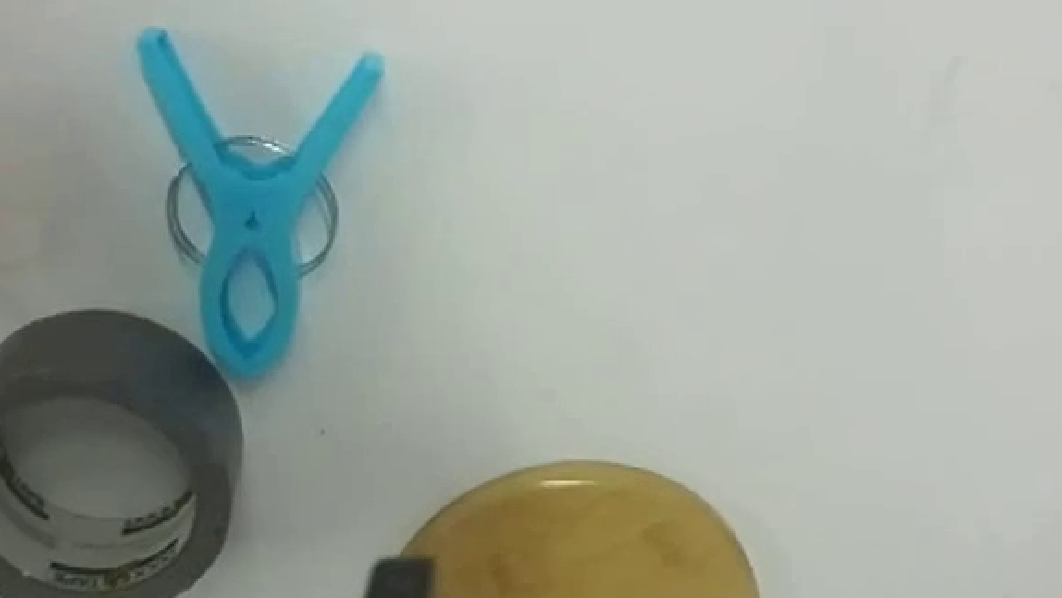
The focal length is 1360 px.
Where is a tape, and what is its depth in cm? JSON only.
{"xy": [63, 561], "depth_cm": 50.5}
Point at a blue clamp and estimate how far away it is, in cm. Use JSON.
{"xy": [254, 191], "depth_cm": 45.6}
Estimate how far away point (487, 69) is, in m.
0.465
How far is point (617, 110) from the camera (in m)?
0.476
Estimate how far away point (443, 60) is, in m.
0.462
